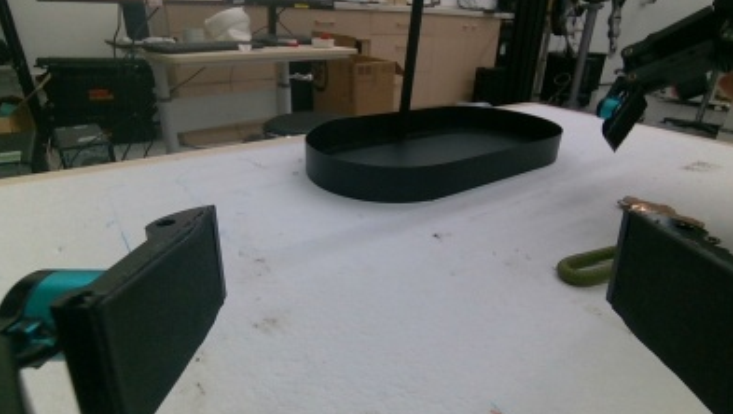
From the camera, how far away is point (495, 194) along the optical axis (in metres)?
0.365

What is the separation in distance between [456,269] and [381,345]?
0.271ft

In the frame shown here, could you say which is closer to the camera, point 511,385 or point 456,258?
point 511,385

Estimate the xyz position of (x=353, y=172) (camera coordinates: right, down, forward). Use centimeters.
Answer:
(-1.0, -2.8, 32.6)

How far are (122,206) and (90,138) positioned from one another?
4.439 ft

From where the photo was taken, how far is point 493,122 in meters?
0.527

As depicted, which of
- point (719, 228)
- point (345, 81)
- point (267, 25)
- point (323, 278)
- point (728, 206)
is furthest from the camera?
point (345, 81)

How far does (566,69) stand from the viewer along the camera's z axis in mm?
2528

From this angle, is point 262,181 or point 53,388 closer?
point 53,388

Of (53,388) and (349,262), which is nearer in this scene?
(53,388)

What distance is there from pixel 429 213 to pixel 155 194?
22.6 cm

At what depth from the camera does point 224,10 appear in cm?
143.2

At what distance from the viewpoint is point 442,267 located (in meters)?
0.248

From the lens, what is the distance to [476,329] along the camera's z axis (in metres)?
0.197

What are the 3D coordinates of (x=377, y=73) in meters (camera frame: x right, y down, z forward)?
(0.056, -0.653, 1.973)

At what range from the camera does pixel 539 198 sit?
363mm

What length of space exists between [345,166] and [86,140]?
1440mm

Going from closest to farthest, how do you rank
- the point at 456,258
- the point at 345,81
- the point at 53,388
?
1. the point at 53,388
2. the point at 456,258
3. the point at 345,81

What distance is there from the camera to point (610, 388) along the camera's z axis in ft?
0.541

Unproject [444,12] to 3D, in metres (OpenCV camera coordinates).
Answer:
(0.471, -1.171, 2.398)

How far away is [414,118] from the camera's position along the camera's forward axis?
0.499 m

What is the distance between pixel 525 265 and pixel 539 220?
0.080m

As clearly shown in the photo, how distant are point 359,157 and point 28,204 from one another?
0.283 meters
